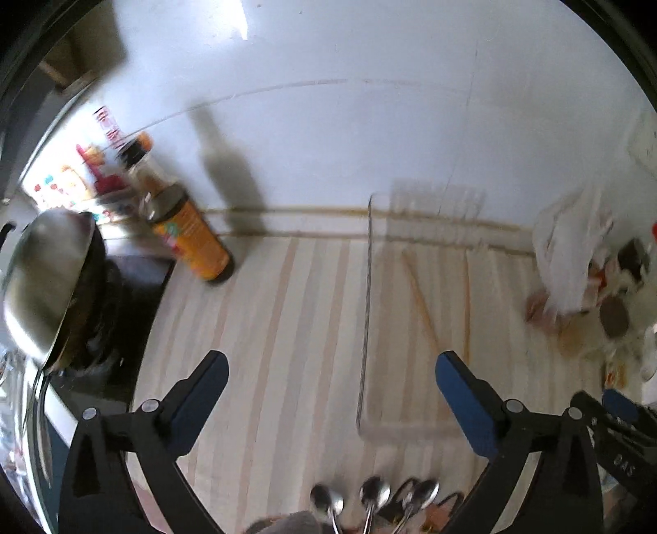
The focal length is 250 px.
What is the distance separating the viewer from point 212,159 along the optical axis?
0.280m

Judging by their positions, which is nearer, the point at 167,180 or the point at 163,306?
the point at 167,180

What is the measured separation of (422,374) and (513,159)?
27.3cm

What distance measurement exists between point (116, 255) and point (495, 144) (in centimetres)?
71.6

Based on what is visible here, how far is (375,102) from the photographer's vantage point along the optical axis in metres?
0.195

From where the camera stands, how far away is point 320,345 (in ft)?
0.978

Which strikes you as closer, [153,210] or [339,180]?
[153,210]

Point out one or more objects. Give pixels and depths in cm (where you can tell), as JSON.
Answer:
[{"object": "steel pot lid", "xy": [41, 283]}, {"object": "clear plastic tray", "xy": [365, 311]}, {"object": "striped bench", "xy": [263, 328], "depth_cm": 31.5}, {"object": "orange-labelled sauce bottle", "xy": [185, 230], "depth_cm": 25.2}, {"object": "white wall", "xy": [370, 123], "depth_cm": 21.7}]

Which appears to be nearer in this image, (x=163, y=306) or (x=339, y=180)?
(x=339, y=180)

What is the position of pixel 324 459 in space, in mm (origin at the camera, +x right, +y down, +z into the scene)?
(-7, 203, 231)

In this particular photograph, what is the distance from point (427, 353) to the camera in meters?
0.278

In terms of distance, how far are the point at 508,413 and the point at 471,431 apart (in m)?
0.015

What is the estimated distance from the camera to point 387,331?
0.296 m

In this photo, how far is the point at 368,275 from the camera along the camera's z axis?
33.6cm

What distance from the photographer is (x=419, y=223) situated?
0.328 m

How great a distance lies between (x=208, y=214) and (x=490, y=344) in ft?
1.527

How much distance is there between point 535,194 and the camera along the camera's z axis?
0.765ft

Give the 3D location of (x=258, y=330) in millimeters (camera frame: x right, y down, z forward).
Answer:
(-95, 66, 315)
